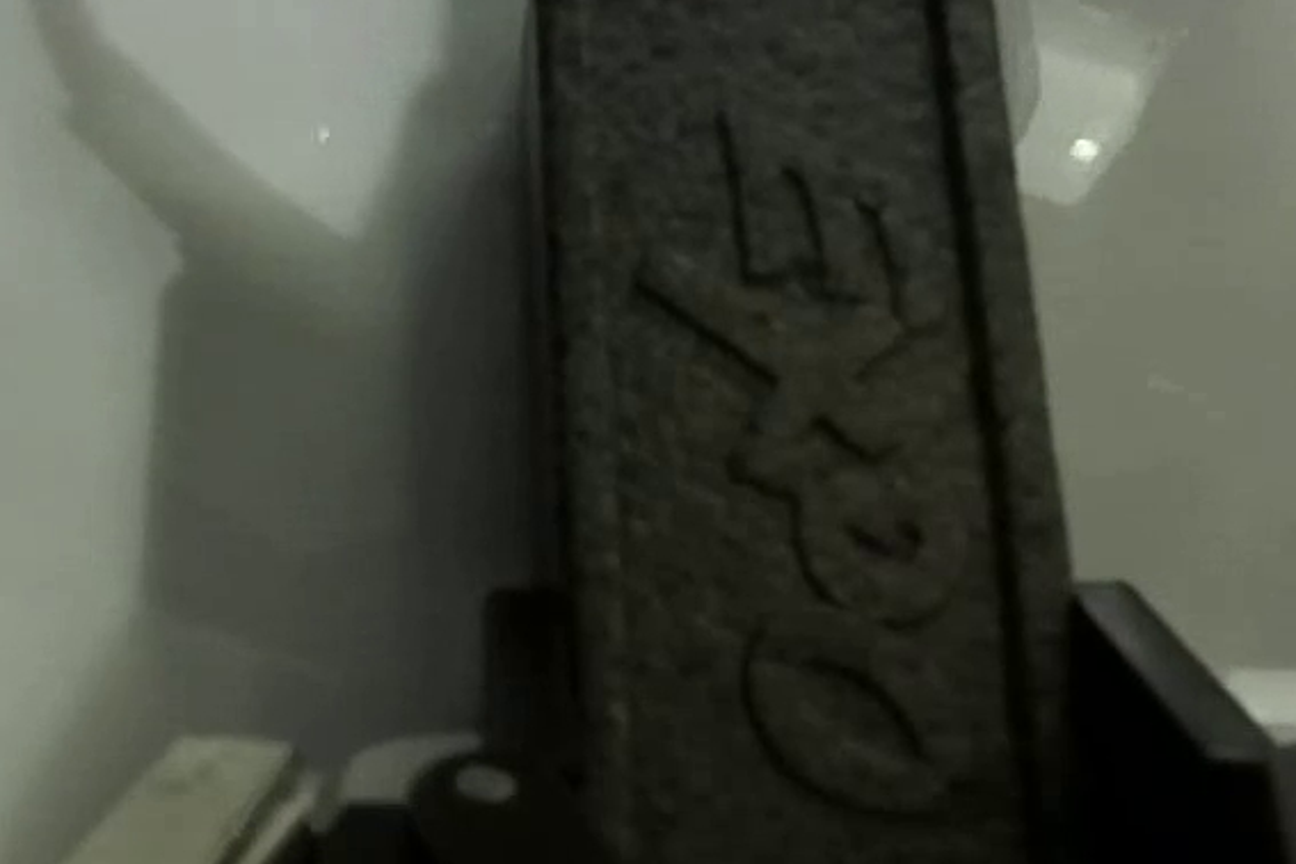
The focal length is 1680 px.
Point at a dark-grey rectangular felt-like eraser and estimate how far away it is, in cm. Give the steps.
Location: (805, 382)
Opposite edges: (552, 514), (1051, 447)
Span in pixels = sqrt((1051 - 552)^2 + (514 - 447)^2) = 503 px
Physical span: about 4.8 cm
Depth = focal length * physical span / span in pixels = 1680 * 4.8 / 503 = 16.0 cm
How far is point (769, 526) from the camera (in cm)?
15.6
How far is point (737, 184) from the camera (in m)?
0.167
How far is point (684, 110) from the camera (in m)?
0.169
